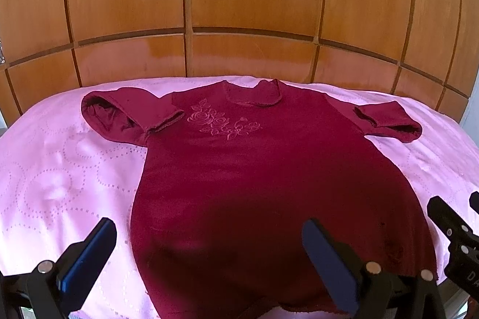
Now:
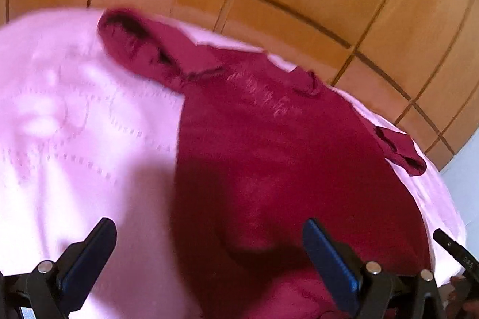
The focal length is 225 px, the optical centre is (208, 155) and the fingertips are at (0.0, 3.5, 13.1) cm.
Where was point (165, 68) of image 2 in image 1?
[133, 129]
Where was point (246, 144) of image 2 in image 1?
[194, 172]
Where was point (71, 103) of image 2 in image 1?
[73, 174]
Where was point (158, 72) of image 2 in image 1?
[129, 134]
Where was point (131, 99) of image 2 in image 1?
[109, 162]
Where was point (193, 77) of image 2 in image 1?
[154, 130]
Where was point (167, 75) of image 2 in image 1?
[136, 135]
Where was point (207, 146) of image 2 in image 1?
[161, 182]
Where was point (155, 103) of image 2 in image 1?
[127, 160]
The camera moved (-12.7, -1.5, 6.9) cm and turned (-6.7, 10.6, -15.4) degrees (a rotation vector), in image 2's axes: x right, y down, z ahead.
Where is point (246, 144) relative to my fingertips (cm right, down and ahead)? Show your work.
Same point in image 1: (194, 172)
Lens distortion: small
Corrected for the turn = (194, 172) rotated by (6.7, -10.6, 15.4) degrees = (151, 136)
Disparity in x = 151 - 246 = -95 px
Pixels from centre = 151 - 208 = -57 px
Depth = (focal length × move right - pixels from centre × move ahead) / disparity = (225 × (-12.7) - (-57) × 6.9) / (-95) = (-2857.5 - (-393.3)) / (-95) = -2464.2 / (-95) = 25.9 cm
Right of the camera = (x - centre x) × depth / focal length = (246 - 208) × 25.9 / 225 = 4.4 cm
Down from the camera = (y - centre y) × depth / focal length = (144 - 155) × 25.9 / 225 = -1.3 cm
From the fingertips = (right, down, depth) - fingertips = (4.4, -1.3, 25.9) - (0.0, 3.5, 13.1) = (4.4, -4.8, 12.8) cm
Between the fingers? no
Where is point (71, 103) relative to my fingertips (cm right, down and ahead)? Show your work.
Same point in image 1: (73, 174)
Lens distortion: too large to triangulate
Estimated depth ≈ 21.1 cm
Right of the camera ≈ -15.2 cm
Down from the camera ≈ -5.8 cm
From the fingertips = (right, down, depth) - fingertips = (-15.2, -5.8, 21.1) - (0.0, 3.5, 13.1) = (-15.2, -9.3, 8.0) cm
Between the fingers? no
